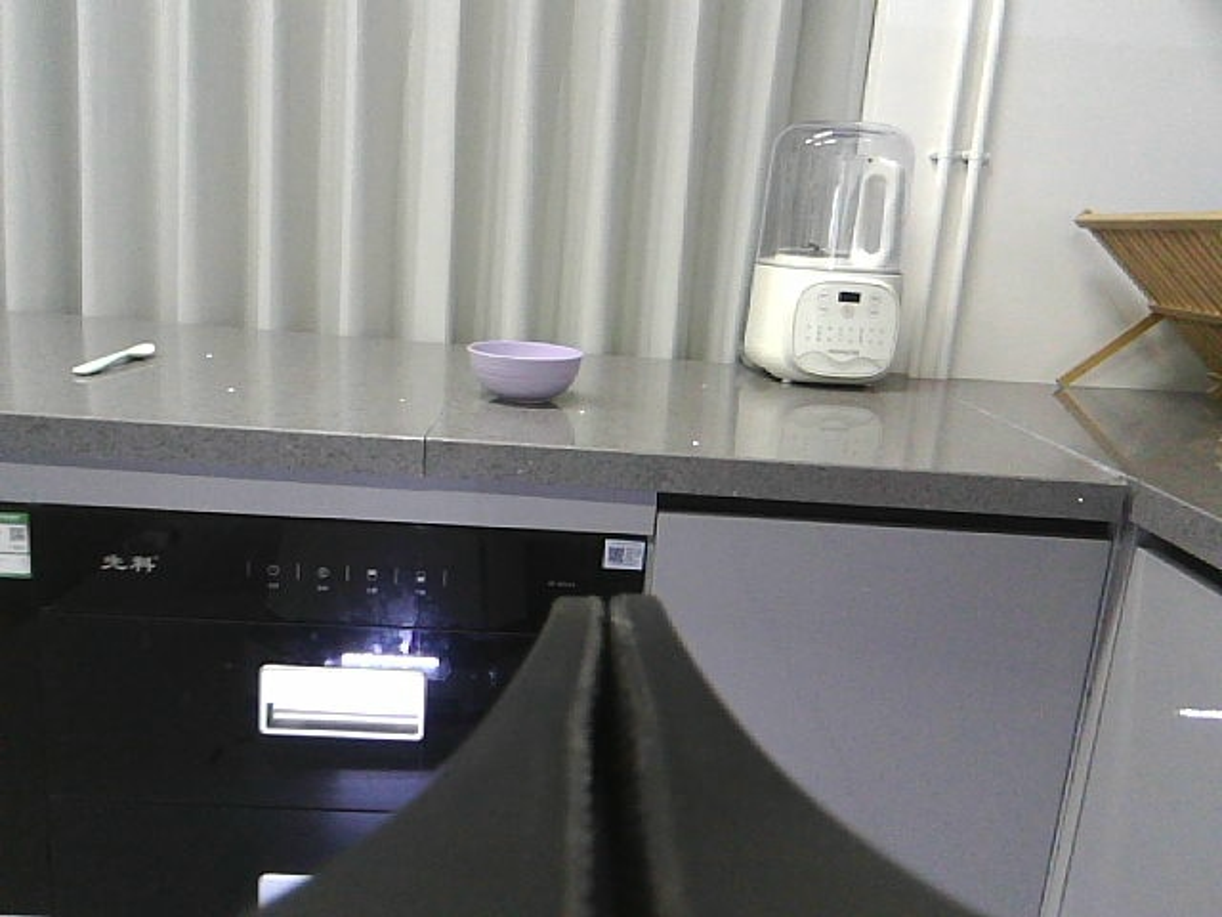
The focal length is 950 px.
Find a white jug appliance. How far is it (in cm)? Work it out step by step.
Position in the image: (825, 277)
Edge pixels: (816, 380), (842, 122)
Span in pixels = sqrt((842 - 816)^2 + (380 - 122)^2) = 259 px
Physical span ≈ 36.0 cm
Distance from the camera = focal length * physical span / span in pixels = 950 * 36.0 / 259 = 132.0 cm
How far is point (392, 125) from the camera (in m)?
1.43
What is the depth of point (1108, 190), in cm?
149.6
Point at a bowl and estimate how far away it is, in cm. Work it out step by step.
Position in the image: (520, 371)
Edge pixels: (474, 371), (577, 371)
Span in pixels = 577 - 474 = 103 px
Physical span ≈ 11.7 cm
Distance from the camera = focal length * physical span / span in pixels = 950 * 11.7 / 103 = 107.9 cm
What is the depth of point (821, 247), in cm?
138.0
